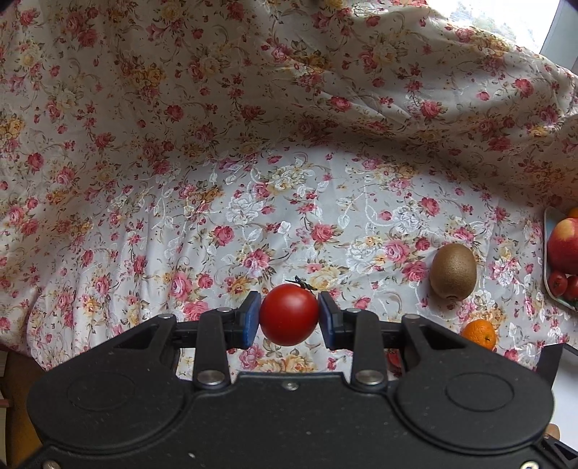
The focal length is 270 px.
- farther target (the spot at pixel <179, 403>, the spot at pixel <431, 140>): The spot at pixel <431, 140>.
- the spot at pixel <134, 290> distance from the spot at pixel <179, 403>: 0.286 m.
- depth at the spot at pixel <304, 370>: 0.237 m.
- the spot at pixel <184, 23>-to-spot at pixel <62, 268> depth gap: 0.069 m.
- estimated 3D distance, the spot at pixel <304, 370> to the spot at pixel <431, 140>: 0.322 m.
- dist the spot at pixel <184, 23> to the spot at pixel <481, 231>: 0.448 m.
